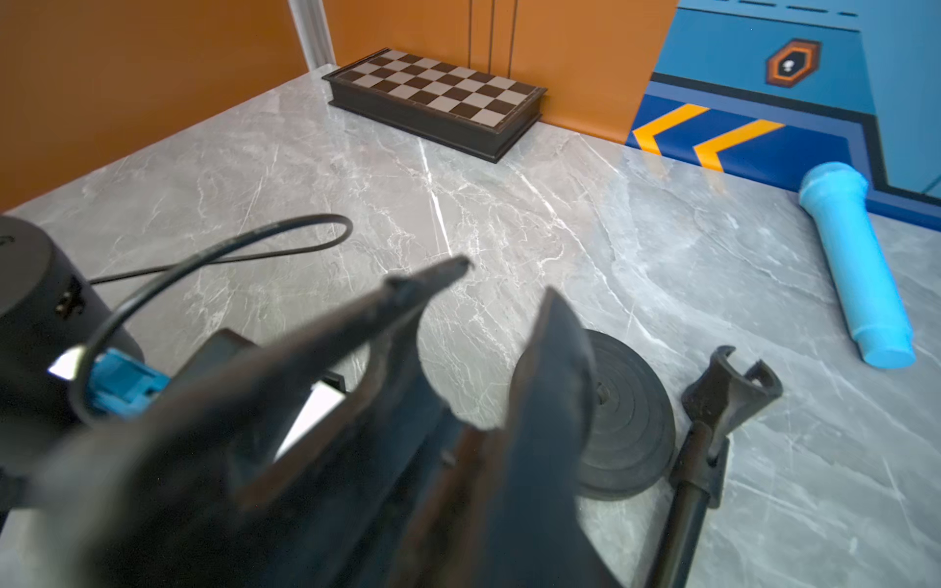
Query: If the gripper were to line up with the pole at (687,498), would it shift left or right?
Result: Right.
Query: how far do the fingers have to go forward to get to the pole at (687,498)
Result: 0.056 m.
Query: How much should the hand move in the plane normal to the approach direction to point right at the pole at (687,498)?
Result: 0.128 m to the right and 0.096 m down.
